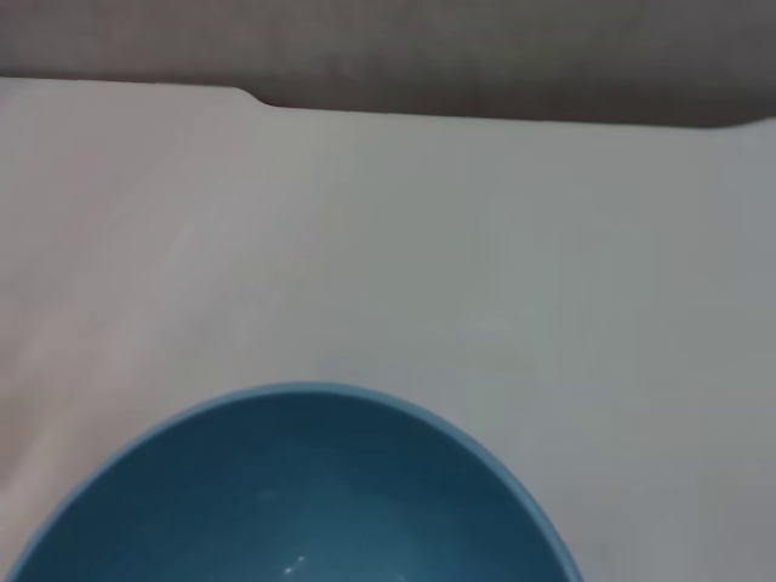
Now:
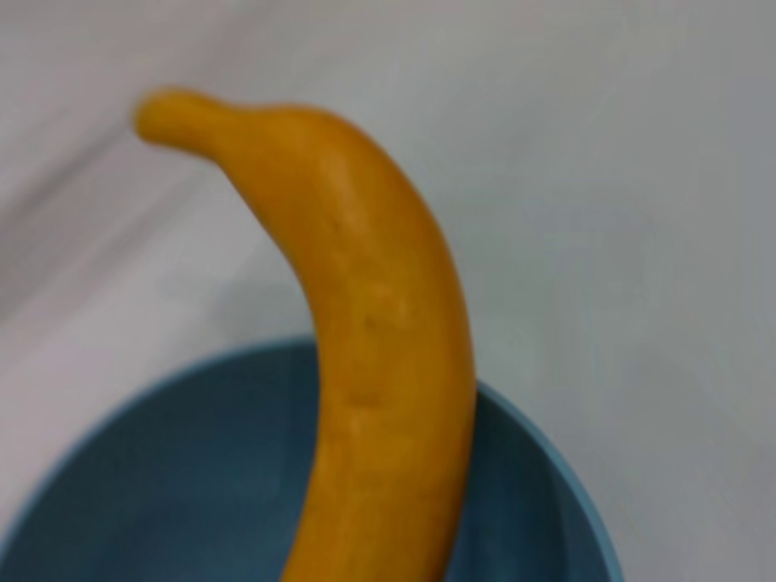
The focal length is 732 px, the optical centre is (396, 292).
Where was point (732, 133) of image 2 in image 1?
[407, 238]
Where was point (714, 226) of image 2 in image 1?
[395, 311]
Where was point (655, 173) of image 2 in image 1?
[351, 279]
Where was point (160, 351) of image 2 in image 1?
out of view
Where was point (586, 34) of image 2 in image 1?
[297, 179]
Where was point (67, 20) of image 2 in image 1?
out of view
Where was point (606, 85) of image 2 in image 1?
[313, 217]
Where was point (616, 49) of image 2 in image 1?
[320, 187]
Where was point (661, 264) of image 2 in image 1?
[357, 349]
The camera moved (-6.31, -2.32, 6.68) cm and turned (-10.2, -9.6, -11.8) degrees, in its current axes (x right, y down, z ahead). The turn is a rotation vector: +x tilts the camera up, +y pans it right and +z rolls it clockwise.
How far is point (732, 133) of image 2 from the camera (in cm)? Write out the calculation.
Match in image 1: (407, 238)
Lens distortion: small
Without the rotation = (407, 238) rotated by (10.2, 9.6, 11.8) degrees = (558, 119)
Parallax in x = 558 - 732 = -174 px
Pixels from centre = 558 - 396 = 162 px
Depth = (focal length * move right - pixels from centre * move ahead) / parallax = (732 * (-6.31) - 162 * 6.68) / (-174) = (-4618.92 - 1082.16) / (-174) = -5701.08 / (-174) = 32.8 cm
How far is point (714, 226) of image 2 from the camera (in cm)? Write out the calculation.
Match in image 1: (395, 311)
Lens distortion: small
Without the rotation = (395, 311) rotated by (10.2, 9.6, 11.8) degrees = (529, 192)
Parallax in x = 529 - 714 = -185 px
Pixels from centre = 529 - 396 = 133 px
Depth = (focal length * move right - pixels from centre * move ahead) / parallax = (732 * (-6.31) - 133 * 6.68) / (-185) = (-4618.92 - 888.44) / (-185) = -5507.36 / (-185) = 29.8 cm
